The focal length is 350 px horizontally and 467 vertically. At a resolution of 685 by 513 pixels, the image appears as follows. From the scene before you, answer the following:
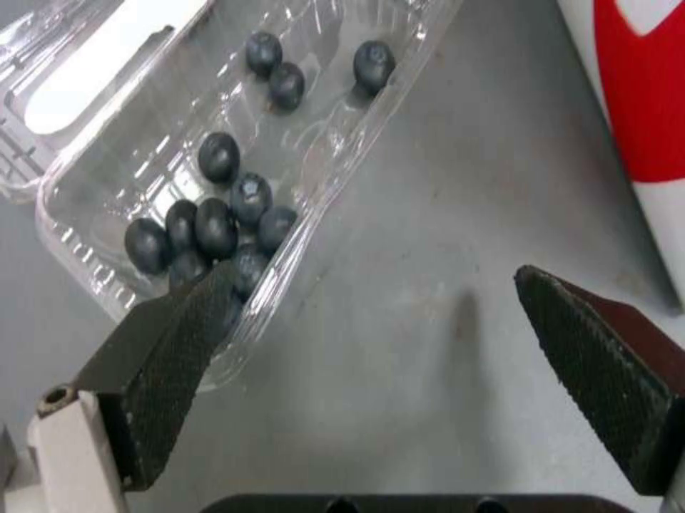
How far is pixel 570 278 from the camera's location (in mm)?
149

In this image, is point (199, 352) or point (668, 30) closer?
point (199, 352)

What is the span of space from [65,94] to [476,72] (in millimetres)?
223

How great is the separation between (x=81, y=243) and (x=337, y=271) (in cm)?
11.7

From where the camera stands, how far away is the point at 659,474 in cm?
7.1

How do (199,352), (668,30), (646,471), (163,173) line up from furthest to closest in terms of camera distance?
(163,173) → (668,30) → (199,352) → (646,471)

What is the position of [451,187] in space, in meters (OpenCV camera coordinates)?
(0.051, -0.025, 0.165)

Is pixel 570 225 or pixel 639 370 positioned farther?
pixel 570 225

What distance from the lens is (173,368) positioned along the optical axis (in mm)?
90

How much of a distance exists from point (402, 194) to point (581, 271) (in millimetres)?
82

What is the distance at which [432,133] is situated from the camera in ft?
0.574

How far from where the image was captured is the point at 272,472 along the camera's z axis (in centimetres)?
12.8

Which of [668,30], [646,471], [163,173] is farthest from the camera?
[163,173]

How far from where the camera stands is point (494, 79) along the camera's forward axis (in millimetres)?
186

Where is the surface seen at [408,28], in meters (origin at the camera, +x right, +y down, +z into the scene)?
(0.036, -0.099, 0.199)

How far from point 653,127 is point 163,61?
0.236 m

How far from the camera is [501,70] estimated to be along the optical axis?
7.39 inches

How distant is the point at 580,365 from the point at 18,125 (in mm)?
260

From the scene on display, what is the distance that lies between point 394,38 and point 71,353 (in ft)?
0.642

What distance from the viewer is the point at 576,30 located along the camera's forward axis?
18.0 centimetres

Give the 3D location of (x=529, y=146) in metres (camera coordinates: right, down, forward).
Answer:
(0.092, -0.041, 0.171)

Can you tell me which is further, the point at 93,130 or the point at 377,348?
the point at 93,130

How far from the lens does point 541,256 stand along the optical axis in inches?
6.03
